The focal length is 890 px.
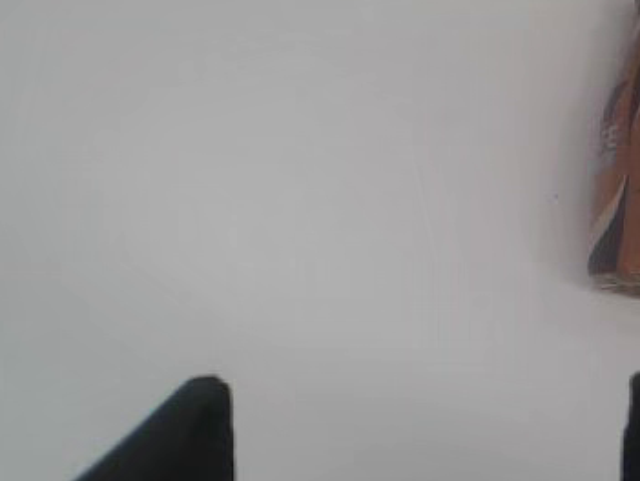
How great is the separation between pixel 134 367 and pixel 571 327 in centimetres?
19.4

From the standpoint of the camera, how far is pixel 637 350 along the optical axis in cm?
38.8

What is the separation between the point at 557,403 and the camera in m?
0.39

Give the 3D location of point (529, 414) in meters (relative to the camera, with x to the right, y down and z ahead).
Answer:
(0.092, 0.076, 0.389)

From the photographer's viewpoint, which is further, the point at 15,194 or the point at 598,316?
the point at 15,194

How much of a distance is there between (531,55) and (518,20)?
0.02 m

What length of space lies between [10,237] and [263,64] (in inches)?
5.42

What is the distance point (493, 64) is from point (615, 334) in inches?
5.36

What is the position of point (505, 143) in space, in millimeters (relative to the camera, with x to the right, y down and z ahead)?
(86, -45, 407)

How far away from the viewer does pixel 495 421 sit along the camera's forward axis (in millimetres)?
390

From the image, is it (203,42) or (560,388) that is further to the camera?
(203,42)

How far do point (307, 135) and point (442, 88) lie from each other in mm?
67

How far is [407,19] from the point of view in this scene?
0.42 m

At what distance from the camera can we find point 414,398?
1.295ft

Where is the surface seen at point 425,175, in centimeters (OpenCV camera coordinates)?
(4.8, -3.0, 40.8)

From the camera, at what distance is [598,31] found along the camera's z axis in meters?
0.41

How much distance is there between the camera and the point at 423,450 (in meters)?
0.39

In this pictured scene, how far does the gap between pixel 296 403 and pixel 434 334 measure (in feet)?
0.22

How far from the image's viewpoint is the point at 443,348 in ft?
1.30

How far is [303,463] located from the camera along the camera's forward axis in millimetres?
396
